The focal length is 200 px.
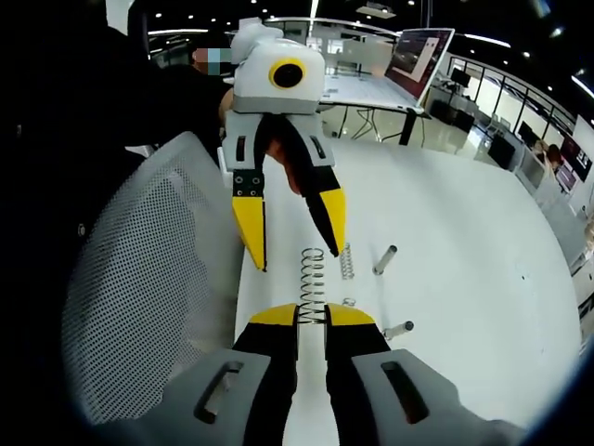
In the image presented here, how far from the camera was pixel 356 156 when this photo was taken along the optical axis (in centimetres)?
46.5

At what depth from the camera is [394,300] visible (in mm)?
230

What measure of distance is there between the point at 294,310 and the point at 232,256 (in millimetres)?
202

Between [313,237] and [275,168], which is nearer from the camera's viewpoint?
[313,237]

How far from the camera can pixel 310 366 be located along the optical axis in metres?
0.177

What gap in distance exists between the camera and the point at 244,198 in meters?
0.127

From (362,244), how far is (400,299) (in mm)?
103

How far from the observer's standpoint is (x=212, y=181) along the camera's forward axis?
0.857ft

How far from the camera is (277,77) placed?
0.116 metres

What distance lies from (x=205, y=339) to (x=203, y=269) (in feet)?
0.305

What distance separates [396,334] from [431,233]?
0.216 metres

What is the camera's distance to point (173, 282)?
183 mm

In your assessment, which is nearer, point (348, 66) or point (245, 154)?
point (245, 154)

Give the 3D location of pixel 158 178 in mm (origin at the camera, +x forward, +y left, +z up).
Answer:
(178, 169, 47)

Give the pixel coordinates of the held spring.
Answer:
(312, 277)

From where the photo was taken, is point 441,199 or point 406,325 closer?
point 406,325

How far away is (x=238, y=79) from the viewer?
0.383 ft

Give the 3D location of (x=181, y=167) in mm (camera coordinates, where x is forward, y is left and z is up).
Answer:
(209, 157, 66)
